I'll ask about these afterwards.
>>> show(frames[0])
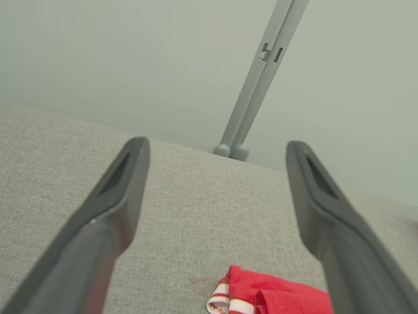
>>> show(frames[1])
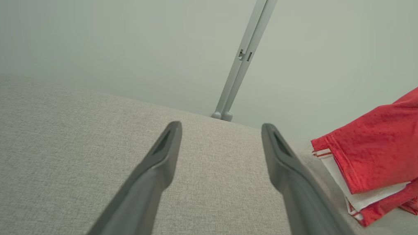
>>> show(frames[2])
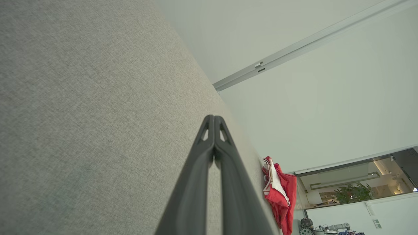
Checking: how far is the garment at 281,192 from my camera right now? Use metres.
0.46
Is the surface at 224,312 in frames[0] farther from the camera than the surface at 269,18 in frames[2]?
No.
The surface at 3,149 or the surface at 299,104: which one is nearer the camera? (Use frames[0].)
surface at 3,149
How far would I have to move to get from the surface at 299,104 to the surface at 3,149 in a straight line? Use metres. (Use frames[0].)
0.64
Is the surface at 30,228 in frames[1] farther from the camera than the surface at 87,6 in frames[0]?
No.
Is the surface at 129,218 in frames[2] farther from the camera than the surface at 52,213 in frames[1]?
No.
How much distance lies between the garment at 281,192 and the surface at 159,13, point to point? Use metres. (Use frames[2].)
0.55
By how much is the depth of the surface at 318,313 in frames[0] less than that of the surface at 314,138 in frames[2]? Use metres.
0.73
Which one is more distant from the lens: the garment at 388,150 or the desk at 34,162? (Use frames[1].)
garment
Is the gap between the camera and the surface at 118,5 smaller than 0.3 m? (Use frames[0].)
No.
